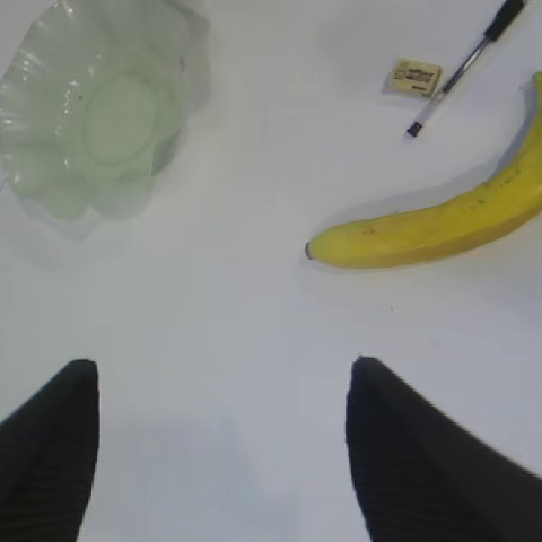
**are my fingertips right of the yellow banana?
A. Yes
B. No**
B

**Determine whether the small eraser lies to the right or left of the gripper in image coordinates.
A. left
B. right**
B

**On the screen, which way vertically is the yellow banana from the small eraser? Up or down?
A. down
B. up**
A

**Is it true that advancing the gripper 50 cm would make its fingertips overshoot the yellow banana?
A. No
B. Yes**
B

